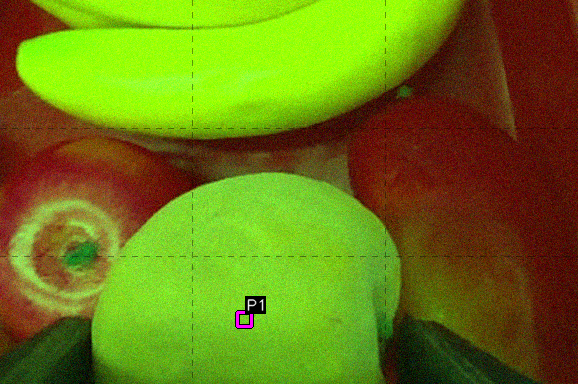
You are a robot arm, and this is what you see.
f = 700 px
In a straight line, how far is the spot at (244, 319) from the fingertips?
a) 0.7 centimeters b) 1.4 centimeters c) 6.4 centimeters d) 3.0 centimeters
d)
